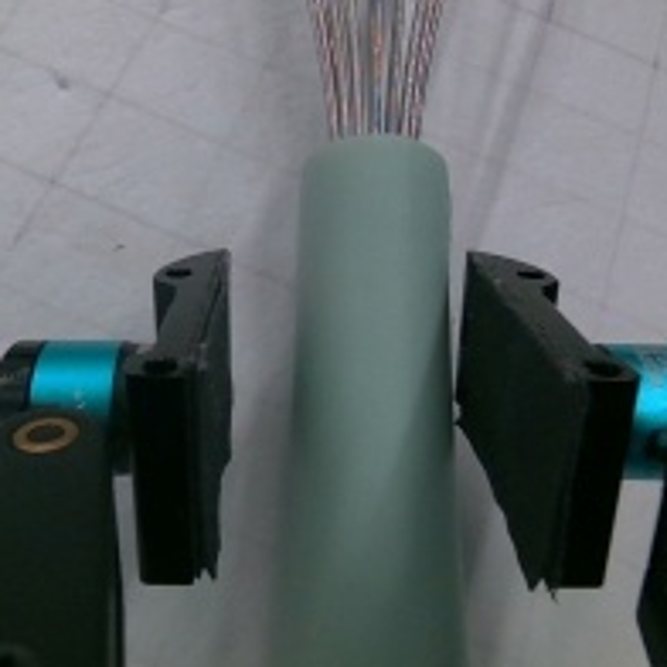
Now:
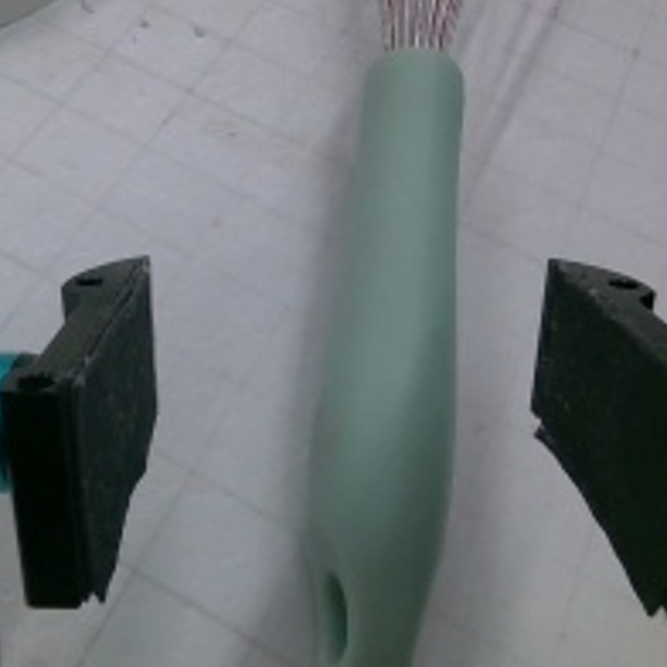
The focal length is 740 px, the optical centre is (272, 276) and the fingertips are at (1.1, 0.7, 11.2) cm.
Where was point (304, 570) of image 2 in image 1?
out of view
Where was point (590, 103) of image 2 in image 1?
[605, 145]
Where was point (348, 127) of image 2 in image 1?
[284, 221]
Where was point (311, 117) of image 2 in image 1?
[230, 206]
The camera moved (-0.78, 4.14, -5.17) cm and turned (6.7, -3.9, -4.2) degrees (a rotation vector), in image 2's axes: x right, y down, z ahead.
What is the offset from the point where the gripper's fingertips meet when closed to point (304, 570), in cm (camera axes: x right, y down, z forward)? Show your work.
Match in image 1: out of view, so can't triangulate
Depth: about 12.9 cm
Right of the camera = (x - centre x) * depth / focal length = (304 - 272) * 12.9 / 740 = 0.6 cm
Down from the camera = (y - centre y) * depth / focal length = (570 - 276) * 12.9 / 740 = 5.1 cm
From the fingertips = (right, down, depth) - fingertips = (0.6, 5.1, 12.9) - (1.1, 0.7, 11.2) = (-0.5, 4.4, 1.7) cm
Between the fingers? no
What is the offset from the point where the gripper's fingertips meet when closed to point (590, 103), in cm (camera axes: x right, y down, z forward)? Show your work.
Match in image 1: (605, 145)
Lens distortion: small
Corrected for the turn = (605, 145) rotated by (-6.7, 3.9, 4.2) degrees = (669, 257)
Disparity in y = 257 - 103 = 154 px
Pixels from centre = 257 - 276 = -19 px
Depth = (focal length * move down - pixels from centre * move ahead) / disparity = (740 * 4.14 - (-19) * (-5.17)) / 154 = (3063.6 - 98.23) / 154 = 2965.37 / 154 = 19.3 cm
Right of the camera = (x - centre x) * depth / focal length = (590 - 272) * 19.3 / 740 = 8.3 cm
Down from the camera = (y - centre y) * depth / focal length = (103 - 276) * 19.3 / 740 = -4.5 cm
From the fingertips = (right, down, depth) - fingertips = (8.3, -4.5, 19.3) - (1.1, 0.7, 11.2) = (7.2, -5.2, 8.1) cm
Between the fingers? no
